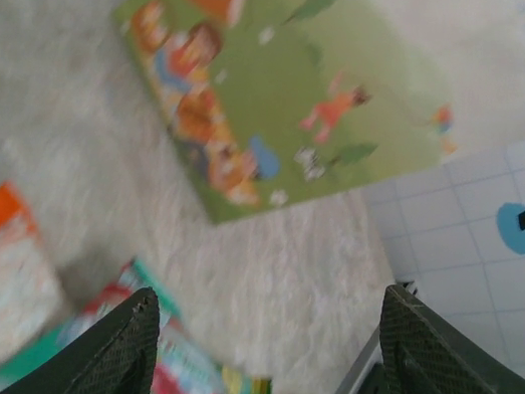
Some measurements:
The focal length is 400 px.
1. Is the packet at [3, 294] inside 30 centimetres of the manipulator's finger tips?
yes
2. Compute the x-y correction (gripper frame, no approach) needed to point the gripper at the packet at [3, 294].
13.5 centimetres to the left, 7.3 centimetres down
